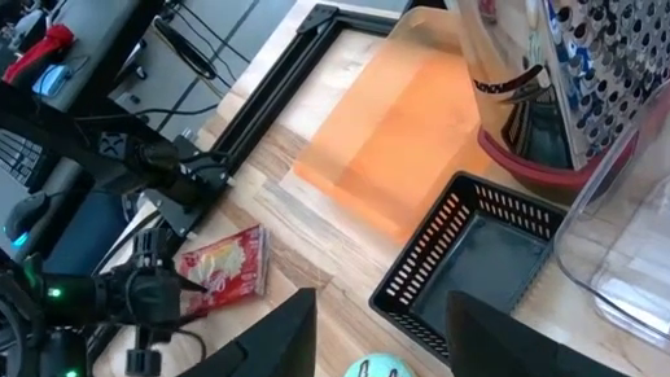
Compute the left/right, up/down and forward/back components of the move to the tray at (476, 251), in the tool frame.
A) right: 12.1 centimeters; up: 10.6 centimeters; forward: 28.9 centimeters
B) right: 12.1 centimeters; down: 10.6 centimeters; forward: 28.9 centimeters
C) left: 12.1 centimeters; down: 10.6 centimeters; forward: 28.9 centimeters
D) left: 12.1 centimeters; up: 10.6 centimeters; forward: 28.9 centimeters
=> B
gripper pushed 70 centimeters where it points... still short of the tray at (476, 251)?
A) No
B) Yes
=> A
